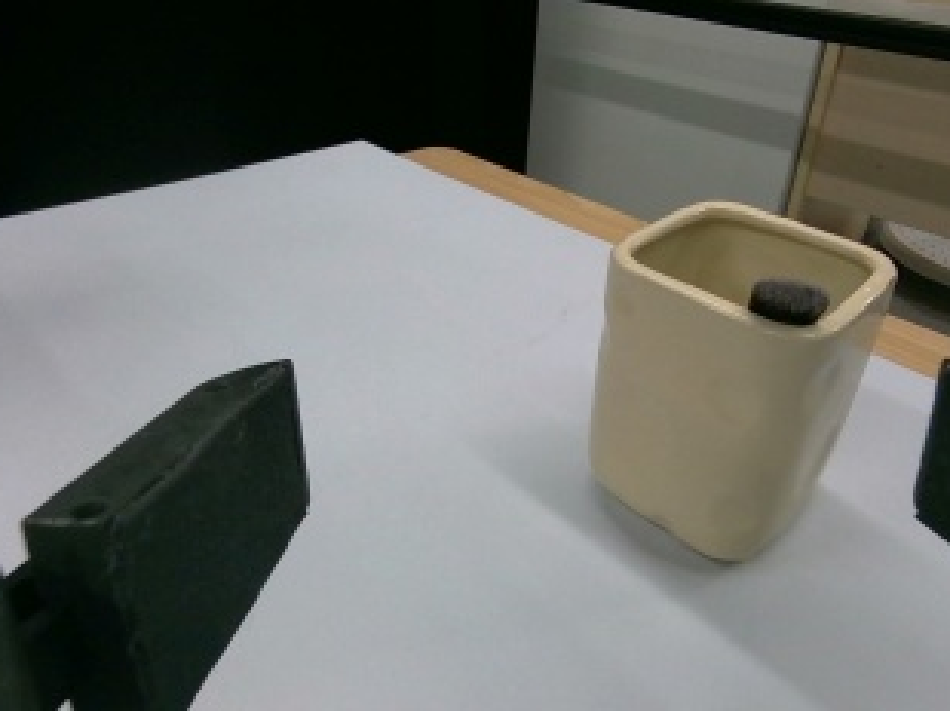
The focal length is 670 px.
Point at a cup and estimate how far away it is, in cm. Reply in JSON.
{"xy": [724, 381], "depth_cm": 20.4}
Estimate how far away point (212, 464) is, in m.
0.069
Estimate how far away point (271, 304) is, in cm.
39.1
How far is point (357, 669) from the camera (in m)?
0.208
